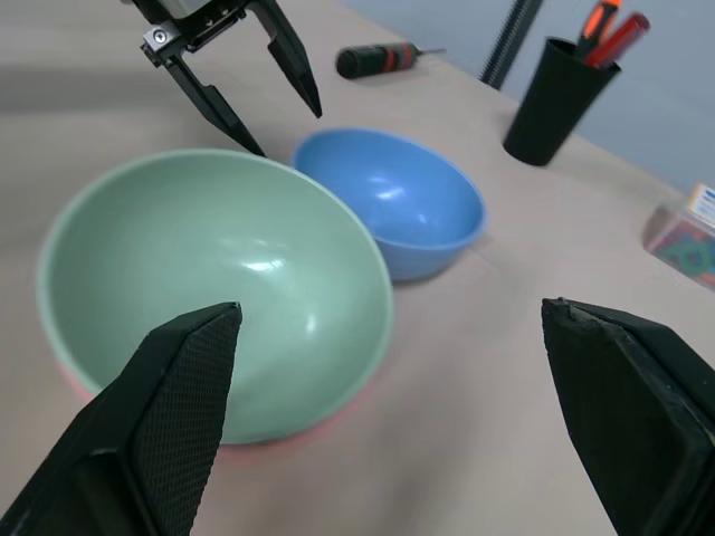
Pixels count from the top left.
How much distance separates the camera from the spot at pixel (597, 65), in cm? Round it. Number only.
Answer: 44
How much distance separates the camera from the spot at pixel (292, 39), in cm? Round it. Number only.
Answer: 27
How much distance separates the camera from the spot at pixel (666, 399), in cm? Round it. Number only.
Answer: 6
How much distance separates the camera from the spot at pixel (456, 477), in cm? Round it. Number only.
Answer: 22
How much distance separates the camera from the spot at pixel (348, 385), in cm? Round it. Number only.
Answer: 18
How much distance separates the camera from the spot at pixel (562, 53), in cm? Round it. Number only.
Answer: 43
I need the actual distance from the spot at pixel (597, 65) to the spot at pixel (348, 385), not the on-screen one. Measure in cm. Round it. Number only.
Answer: 44
